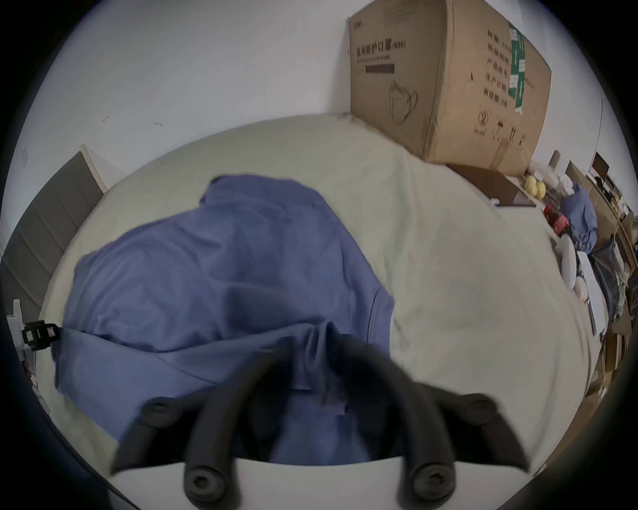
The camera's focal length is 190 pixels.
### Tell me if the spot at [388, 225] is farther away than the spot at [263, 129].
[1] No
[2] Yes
1

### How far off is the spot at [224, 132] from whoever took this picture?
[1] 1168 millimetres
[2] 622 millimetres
2

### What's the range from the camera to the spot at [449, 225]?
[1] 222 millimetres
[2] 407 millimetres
1

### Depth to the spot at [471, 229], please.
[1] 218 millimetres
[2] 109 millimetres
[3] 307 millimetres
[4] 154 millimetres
1

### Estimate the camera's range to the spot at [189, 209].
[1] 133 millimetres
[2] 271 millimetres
2

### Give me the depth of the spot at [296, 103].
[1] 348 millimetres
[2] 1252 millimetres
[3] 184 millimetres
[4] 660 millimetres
4

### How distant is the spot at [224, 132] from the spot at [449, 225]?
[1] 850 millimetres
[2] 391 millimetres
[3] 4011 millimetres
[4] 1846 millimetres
1

